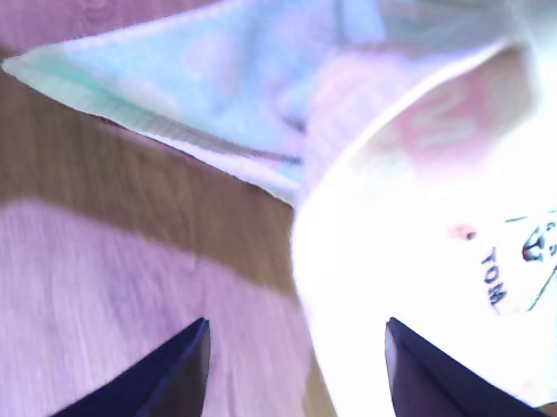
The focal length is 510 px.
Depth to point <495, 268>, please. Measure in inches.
6.4 in.

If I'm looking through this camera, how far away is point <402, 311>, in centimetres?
16.0 cm.

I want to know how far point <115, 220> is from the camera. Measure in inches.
10.0 in.

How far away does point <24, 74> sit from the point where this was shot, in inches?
11.1 in.

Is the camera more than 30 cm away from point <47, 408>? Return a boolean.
False

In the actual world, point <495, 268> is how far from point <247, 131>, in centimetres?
17.5 cm.

